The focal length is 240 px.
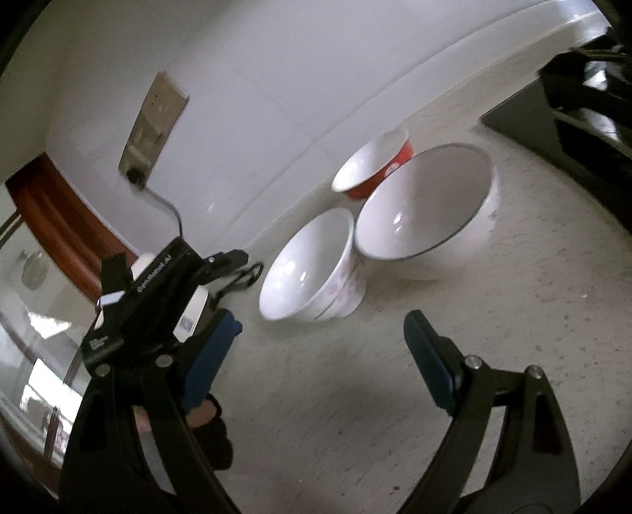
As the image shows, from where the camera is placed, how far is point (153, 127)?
0.329 metres

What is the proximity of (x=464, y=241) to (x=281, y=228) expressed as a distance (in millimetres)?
373

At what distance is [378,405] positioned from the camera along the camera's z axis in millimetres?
132

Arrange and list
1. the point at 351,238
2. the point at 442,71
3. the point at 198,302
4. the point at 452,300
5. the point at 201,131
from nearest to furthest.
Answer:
the point at 452,300
the point at 351,238
the point at 442,71
the point at 201,131
the point at 198,302

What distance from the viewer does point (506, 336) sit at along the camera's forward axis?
10.0 cm

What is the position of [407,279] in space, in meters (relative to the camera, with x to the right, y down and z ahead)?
(0.072, 0.024, 0.189)

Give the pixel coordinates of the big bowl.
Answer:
[426,206]

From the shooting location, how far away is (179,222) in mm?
465

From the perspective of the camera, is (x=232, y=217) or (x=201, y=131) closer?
(x=201, y=131)

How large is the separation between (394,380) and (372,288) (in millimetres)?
92

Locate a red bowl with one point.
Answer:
(375, 166)

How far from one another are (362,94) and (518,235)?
0.283 meters

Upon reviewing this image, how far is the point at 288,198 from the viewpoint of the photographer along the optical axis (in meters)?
0.416

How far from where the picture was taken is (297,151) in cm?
36.4

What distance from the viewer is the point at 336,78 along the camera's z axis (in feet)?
0.939

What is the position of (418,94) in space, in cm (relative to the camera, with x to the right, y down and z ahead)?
(14.5, -22.7, 28.1)

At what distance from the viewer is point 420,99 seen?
0.285 meters

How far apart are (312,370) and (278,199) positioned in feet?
0.995
